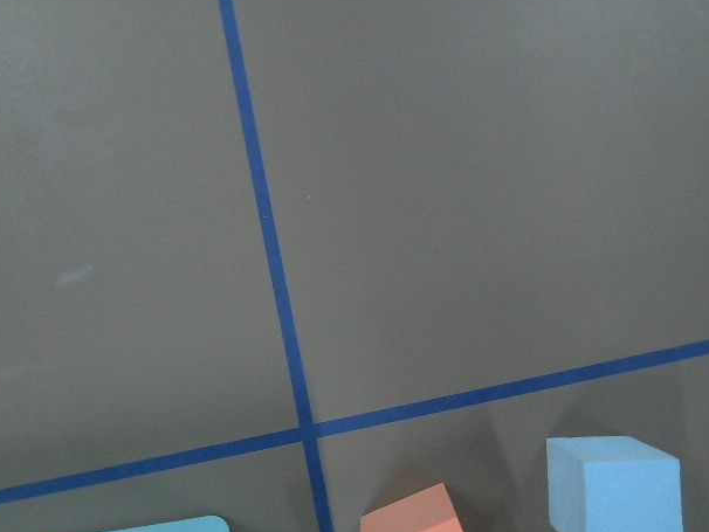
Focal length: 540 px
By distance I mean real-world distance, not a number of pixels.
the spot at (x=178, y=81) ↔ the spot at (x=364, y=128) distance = 14 centimetres
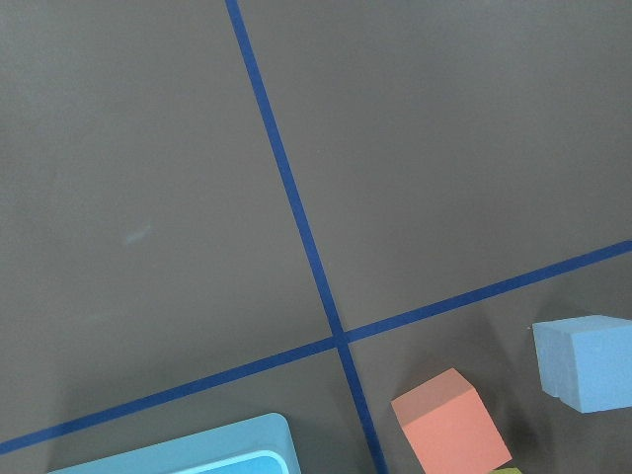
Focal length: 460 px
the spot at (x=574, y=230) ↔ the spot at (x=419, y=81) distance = 19 centimetres
